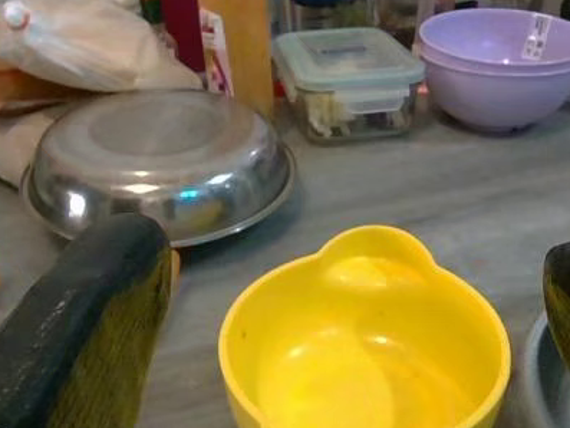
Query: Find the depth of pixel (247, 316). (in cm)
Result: 23.6
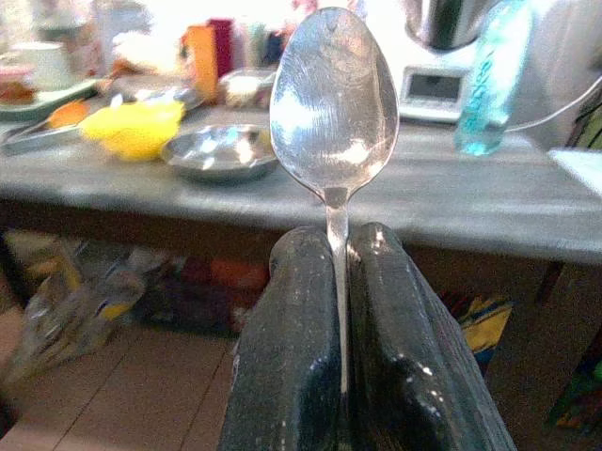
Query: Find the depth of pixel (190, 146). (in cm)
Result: 50.6
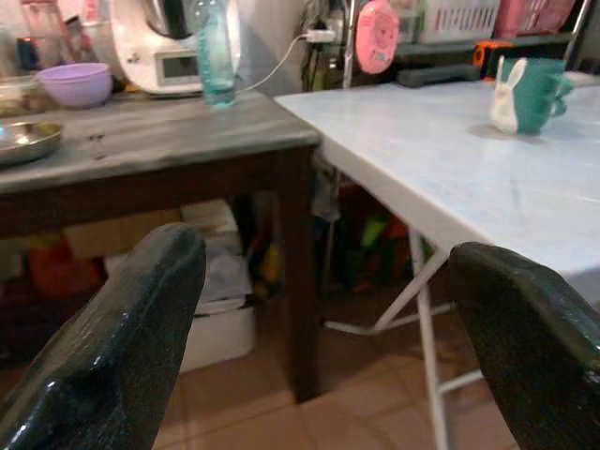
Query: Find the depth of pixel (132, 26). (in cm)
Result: 87.2
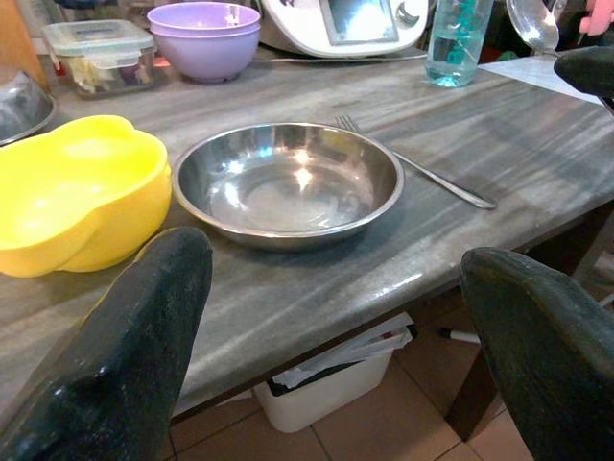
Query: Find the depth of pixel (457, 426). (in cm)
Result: 83.7
